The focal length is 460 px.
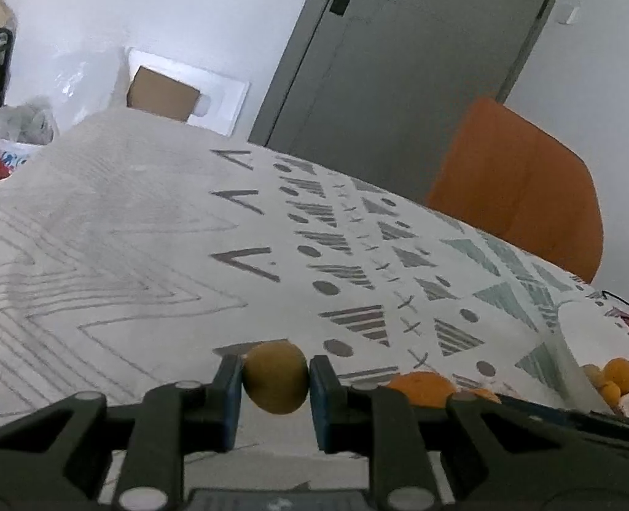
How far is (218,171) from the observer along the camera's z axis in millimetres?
362

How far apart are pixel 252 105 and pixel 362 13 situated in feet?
1.638

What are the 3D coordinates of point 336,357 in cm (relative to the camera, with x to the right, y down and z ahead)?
(1.2, 5.3, 23.7)

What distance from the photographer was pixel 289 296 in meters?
0.263

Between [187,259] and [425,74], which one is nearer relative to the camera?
[187,259]

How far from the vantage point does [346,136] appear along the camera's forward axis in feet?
5.209

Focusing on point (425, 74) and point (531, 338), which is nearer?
point (531, 338)

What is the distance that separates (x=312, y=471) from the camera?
17.3 cm

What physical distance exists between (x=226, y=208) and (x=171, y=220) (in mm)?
50

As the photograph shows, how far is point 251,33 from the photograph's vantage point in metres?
1.403

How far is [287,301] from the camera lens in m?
0.257

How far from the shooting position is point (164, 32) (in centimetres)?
136.6

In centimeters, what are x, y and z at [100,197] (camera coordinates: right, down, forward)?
(-13.3, -3.7, 26.3)

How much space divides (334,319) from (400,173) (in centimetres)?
149.5

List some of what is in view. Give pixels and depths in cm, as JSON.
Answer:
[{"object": "small brown-green fruit", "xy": [275, 386], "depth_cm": 13.0}, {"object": "patterned desk", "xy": [86, 278], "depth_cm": 20.3}]

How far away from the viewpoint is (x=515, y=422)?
0.084 m

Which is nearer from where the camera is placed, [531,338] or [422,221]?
[531,338]

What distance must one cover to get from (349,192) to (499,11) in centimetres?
148.5
